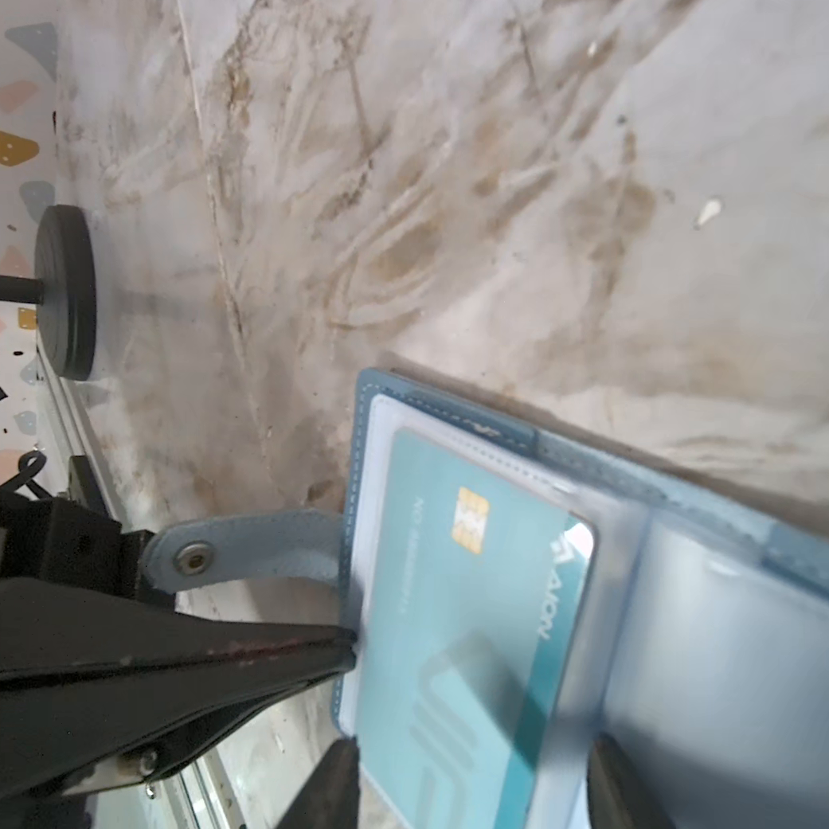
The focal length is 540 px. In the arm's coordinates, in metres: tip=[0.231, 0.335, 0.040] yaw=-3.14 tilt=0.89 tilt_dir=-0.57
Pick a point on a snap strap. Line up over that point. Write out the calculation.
Snap strap: pixel (235, 556)
Going straight down, the gripper lands at: (509, 741)
Error right in the image ≈ -0.080 m
Error up in the image ≈ 0.025 m
Image right, in the arm's axes = (cos(yaw), sin(yaw)) = (cos(-3.14), sin(-3.14)) = (-1.000, -0.002)
Image up, in the arm's axes = (-sin(yaw), cos(yaw)) = (0.002, -1.000)
Move = error right * image right + error up * image up = -0.080 * (-1.000, -0.002) + 0.025 * (0.002, -1.000) = (0.080, -0.025) m
Goal = tip + move = (0.231, 0.335) + (0.080, -0.025) = (0.311, 0.310) m
Distance to move = sqrt(0.080^2 + (-0.025)^2) = 0.084 m
Already lined up (within 0.02 m)? 0.084 >= 0.02, so no
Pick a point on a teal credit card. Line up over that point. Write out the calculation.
Teal credit card: pixel (466, 618)
Going straight down, the gripper lands at: (509, 741)
Error right in the image ≈ -0.011 m
Error up in the image ≈ 0.020 m
Image right, in the arm's axes = (cos(yaw), sin(yaw)) = (cos(-3.14), sin(-3.14)) = (-1.000, -0.002)
Image up, in the arm's axes = (-sin(yaw), cos(yaw)) = (0.002, -1.000)
Move = error right * image right + error up * image up = -0.011 * (-1.000, -0.002) + 0.020 * (0.002, -1.000) = (0.011, -0.020) m
Goal = tip + move = (0.231, 0.335) + (0.011, -0.020) = (0.242, 0.315) m
Distance to move = sqrt(0.011^2 + (-0.020)^2) = 0.023 m
Already lined up (within 0.02 m)? 0.023 >= 0.02, so no
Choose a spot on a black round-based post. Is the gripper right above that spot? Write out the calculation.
Black round-based post: pixel (68, 291)
Going straight down, the gripper lands at: (509, 741)
Error right in the image ≈ -0.363 m
Error up in the image ≈ 0.145 m
Image right, in the arm's axes = (cos(yaw), sin(yaw)) = (cos(-3.14), sin(-3.14)) = (-1.000, -0.002)
Image up, in the arm's axes = (-sin(yaw), cos(yaw)) = (0.002, -1.000)
Move = error right * image right + error up * image up = -0.363 * (-1.000, -0.002) + 0.145 * (0.002, -1.000) = (0.363, -0.144) m
Goal = tip + move = (0.231, 0.335) + (0.363, -0.144) = (0.594, 0.191) m
Distance to move = sqrt(0.363^2 + (-0.144)^2) = 0.391 m
Lined up (within 0.02 m)? 0.391 >= 0.02, so no
